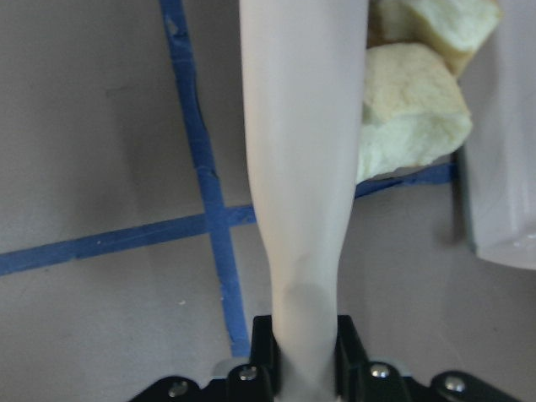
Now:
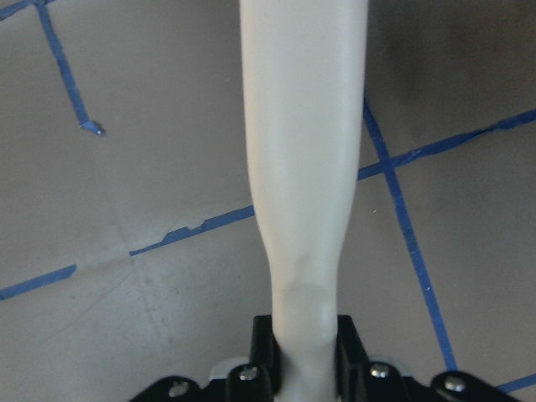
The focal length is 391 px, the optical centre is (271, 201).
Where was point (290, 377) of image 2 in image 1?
moved
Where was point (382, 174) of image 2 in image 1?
[207, 235]
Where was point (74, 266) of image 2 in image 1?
out of view
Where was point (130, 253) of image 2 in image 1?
out of view
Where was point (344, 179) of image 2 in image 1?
moved
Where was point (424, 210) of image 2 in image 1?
hidden
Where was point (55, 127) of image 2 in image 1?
out of view
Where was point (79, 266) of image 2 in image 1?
out of view
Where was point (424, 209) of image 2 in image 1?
hidden
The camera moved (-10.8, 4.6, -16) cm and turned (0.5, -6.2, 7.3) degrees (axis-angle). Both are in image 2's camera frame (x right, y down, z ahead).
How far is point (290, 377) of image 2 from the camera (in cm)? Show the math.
Same point in image 1: it moved, so can't triangulate
Depth by eye ≈ 13.6 cm
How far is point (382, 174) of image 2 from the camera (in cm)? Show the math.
Same point in image 1: (207, 235)
Lens distortion: small
Without the rotation = (207, 235) rotated by (-0.5, 6.2, -7.3) degrees = (255, 243)
Shift in x = 255 - 382 = -127 px
Pixels from centre = 255 - 271 = -16 px
Depth = (focal length · move right - pixels from centre · move ahead) / shift = (391 · (-10.8) - (-16) · (-16)) / (-127) = (-4222.8 - 256) / (-127) = -4478.8 / (-127) = 35.3 cm
